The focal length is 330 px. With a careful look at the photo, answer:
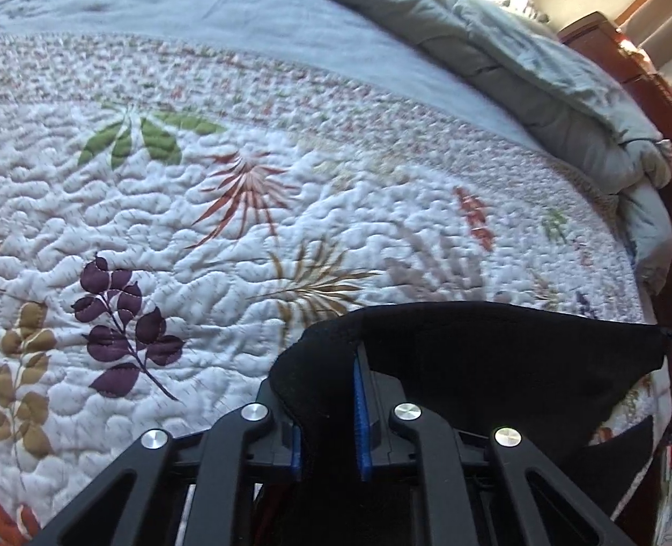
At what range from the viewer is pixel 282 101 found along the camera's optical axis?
0.339 m

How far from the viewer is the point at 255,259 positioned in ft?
0.783

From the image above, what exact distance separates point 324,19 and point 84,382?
66.7 centimetres

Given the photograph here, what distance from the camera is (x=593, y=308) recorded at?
0.427 m

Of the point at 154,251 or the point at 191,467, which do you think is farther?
the point at 154,251

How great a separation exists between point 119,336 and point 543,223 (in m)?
0.563

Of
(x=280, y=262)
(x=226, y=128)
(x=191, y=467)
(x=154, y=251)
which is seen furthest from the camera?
(x=226, y=128)

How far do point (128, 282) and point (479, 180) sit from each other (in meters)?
0.441

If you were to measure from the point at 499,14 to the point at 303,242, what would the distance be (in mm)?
857

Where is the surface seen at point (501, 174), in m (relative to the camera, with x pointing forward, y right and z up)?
(0.464, 0.267, 0.156)

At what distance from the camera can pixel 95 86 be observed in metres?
0.236

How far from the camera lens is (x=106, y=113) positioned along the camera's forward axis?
0.230m

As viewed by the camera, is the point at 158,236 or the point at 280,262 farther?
the point at 280,262

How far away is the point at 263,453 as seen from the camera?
68mm

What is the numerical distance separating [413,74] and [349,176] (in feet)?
1.150

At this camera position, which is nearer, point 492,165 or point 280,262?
point 280,262

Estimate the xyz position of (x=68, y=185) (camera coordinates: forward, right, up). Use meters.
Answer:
(0.187, -0.209, 0.067)

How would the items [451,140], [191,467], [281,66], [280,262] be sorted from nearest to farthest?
[191,467] < [280,262] < [281,66] < [451,140]

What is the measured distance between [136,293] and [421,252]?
0.249 metres

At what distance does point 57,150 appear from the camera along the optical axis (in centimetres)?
19.1

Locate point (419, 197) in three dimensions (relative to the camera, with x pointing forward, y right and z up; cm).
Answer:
(35.3, 9.4, 8.4)

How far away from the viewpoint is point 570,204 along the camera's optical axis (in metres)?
0.538

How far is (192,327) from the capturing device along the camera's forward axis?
0.648 ft
